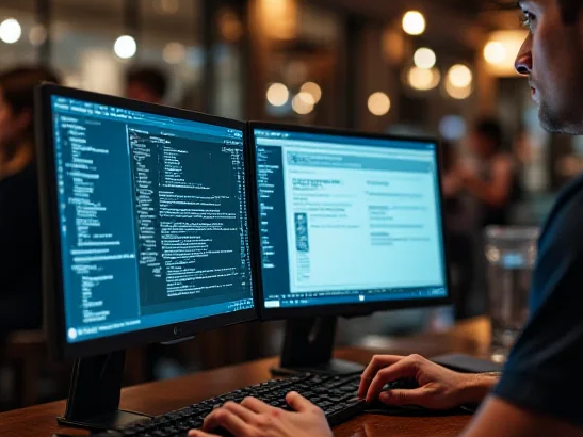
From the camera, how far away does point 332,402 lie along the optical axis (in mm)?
1424

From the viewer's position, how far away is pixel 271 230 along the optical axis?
167 cm

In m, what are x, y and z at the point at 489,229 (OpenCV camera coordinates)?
(0.58, 0.03, 2.72)

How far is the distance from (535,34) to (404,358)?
0.59 metres

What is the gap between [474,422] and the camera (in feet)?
2.98

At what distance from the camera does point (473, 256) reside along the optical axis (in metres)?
5.45

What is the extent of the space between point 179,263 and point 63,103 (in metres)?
0.32

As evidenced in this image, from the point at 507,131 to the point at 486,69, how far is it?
110 centimetres

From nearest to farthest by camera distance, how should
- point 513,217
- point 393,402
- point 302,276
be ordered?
point 393,402, point 302,276, point 513,217

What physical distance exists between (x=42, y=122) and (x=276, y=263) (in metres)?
0.64

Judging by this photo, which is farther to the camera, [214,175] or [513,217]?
[513,217]

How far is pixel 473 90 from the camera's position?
41.0 ft

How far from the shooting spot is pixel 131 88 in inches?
195

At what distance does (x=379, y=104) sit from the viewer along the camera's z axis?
972 cm

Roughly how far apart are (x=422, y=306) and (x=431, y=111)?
10.2 metres

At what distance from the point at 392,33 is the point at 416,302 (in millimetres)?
8212

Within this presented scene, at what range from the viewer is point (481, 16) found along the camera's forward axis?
11.8 metres

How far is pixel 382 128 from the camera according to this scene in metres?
9.82

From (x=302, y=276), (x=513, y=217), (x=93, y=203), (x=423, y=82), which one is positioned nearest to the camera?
(x=93, y=203)

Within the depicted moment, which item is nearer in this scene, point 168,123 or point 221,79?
point 168,123

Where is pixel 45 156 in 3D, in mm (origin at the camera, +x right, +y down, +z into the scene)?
(-295, -75, 1127)

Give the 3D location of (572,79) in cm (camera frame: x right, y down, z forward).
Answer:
(34, -17, 111)

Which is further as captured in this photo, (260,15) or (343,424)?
(260,15)
